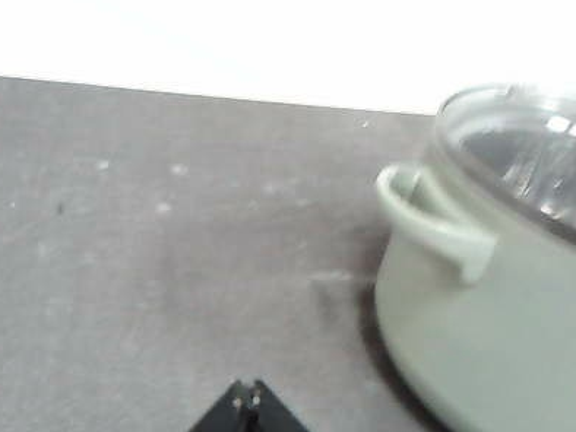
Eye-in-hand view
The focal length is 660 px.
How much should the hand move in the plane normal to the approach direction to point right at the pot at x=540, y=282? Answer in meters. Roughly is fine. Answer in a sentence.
The sideways and vertical offset from the gripper's axis to the pot at x=540, y=282 is 0.12 m right and 0.03 m down.
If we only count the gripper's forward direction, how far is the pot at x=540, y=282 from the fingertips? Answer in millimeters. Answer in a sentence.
The approach-axis offset between the TCP and the pot at x=540, y=282 is 143 mm.
